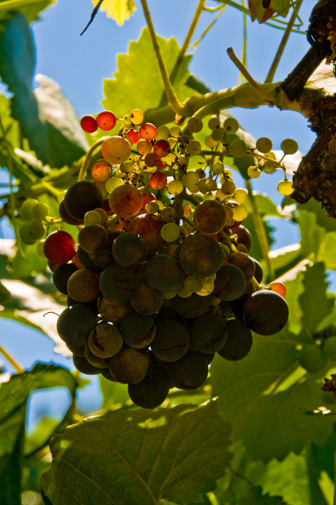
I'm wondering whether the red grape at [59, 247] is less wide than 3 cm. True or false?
true

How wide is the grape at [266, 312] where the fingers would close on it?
1.8 cm

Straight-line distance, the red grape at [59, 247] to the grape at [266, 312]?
8.9 cm

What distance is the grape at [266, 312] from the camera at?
26.8 cm

